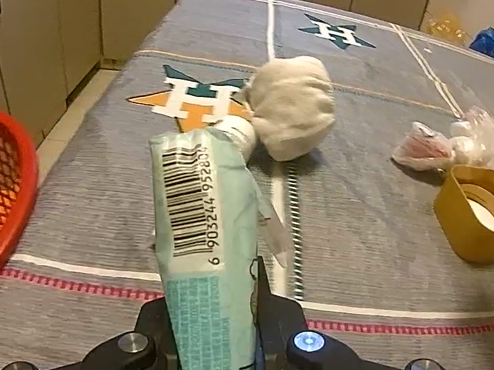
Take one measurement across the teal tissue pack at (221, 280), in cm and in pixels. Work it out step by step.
Actual size: about 2.0 cm
Edges: (162, 283), (256, 279)
Apparent size = sqrt((256 - 162)^2 + (283 - 279)^2) = 94 px
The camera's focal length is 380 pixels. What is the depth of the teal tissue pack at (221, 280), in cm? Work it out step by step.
Depth = focal length * actual size / apparent size = 380 * 2.0 / 94 = 8.1 cm
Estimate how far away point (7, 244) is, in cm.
16.3
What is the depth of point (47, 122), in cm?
133.6
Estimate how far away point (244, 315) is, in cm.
7.6
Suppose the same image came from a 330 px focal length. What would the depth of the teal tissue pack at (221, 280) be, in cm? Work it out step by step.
Depth = focal length * actual size / apparent size = 330 * 2.0 / 94 = 7.0 cm
